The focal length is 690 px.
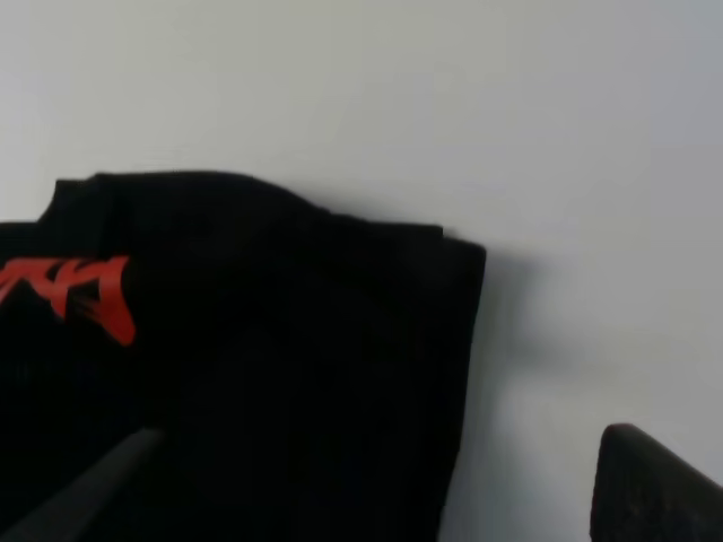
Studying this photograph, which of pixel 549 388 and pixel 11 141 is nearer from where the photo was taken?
pixel 549 388

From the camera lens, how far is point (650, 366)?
0.237 m

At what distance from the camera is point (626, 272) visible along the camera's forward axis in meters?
0.249

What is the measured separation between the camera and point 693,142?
0.837ft

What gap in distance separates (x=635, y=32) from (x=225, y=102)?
172 millimetres

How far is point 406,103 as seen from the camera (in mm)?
284

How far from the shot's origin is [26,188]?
1.071 ft

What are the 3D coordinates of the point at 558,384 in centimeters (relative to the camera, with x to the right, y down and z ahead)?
(6.8, 3.9, 24.2)

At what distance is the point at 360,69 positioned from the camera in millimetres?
293

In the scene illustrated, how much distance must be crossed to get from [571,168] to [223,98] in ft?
0.502

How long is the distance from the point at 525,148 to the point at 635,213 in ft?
0.155

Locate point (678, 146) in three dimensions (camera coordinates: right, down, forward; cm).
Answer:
(11.6, -4.6, 25.6)

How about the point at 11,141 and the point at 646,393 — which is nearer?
the point at 646,393

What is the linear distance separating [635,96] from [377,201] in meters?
0.105

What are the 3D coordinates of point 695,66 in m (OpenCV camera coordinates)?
(0.125, -0.078, 0.261)

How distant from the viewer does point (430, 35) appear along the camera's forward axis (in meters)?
0.289

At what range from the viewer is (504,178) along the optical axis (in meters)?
0.267

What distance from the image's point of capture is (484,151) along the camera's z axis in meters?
0.271

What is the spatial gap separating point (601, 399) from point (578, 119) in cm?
10.6

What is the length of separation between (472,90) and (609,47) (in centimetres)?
5.4
